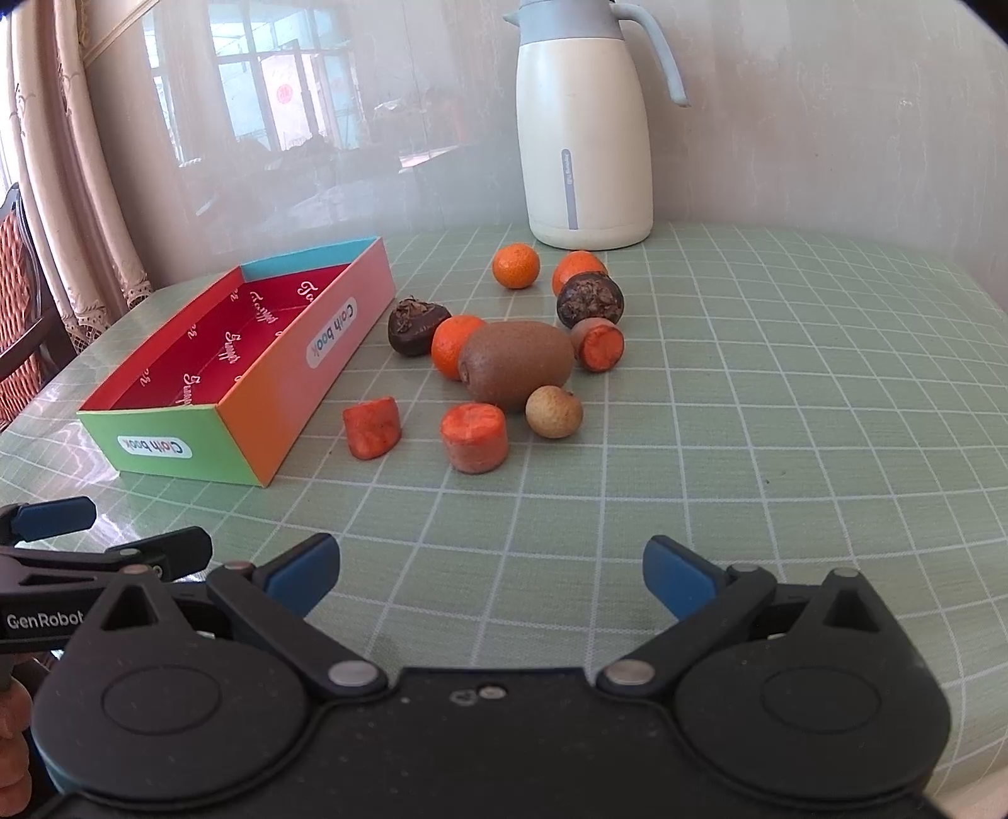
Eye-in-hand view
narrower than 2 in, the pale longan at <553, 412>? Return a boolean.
True
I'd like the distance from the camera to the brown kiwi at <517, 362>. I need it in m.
0.230 m
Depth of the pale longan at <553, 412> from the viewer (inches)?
8.7 in
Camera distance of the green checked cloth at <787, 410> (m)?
0.223 m
